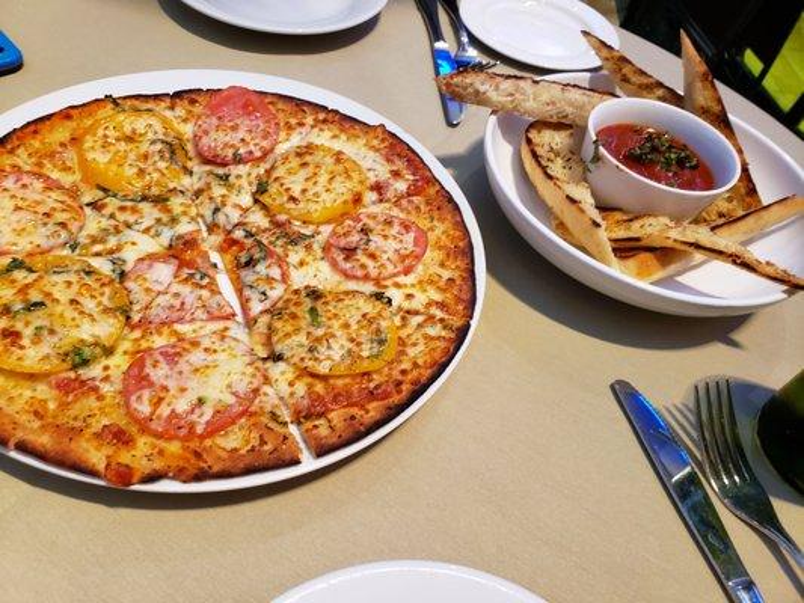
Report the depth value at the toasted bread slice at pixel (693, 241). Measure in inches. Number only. 25.2
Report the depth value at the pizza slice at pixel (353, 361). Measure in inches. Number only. 23.3
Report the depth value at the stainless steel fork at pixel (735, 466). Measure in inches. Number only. 24.1
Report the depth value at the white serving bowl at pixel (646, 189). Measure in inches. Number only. 26.6
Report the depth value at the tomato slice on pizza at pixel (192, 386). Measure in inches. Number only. 22.2
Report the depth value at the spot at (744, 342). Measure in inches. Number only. 27.5
